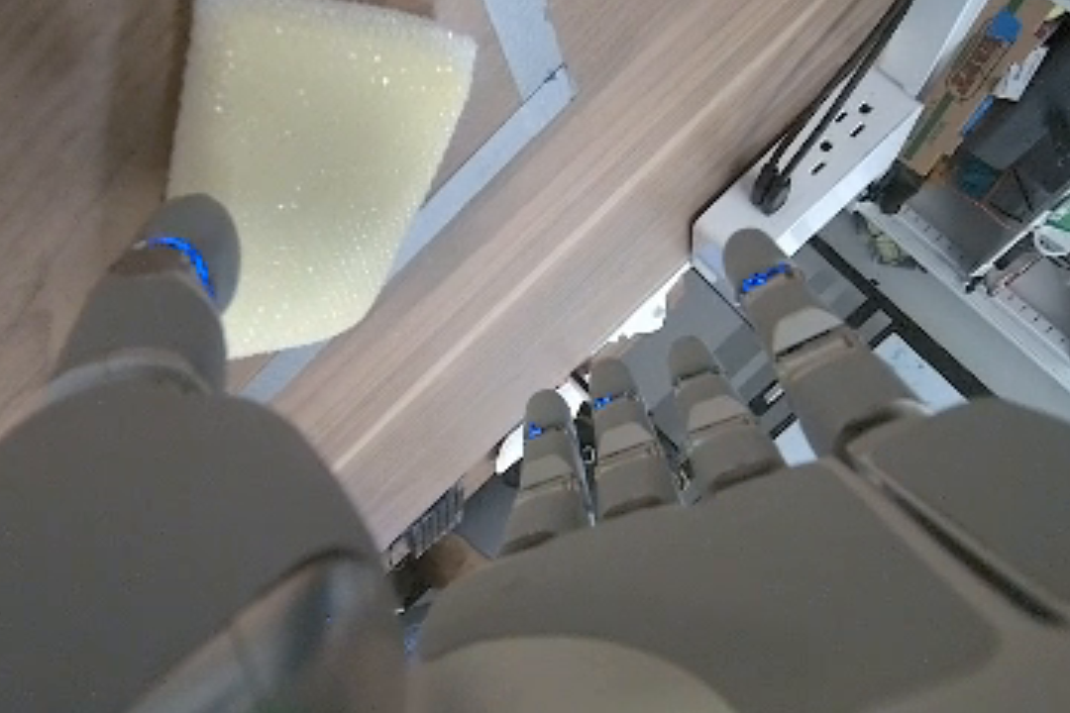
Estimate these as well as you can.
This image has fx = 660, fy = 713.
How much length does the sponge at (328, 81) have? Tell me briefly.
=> The estimated length of the sponge at (328, 81) is 9.6 cm.
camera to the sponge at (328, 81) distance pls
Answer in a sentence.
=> The estimated depth of the sponge at (328, 81) from the camera is 14.9 cm.
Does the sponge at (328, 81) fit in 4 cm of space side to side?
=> no
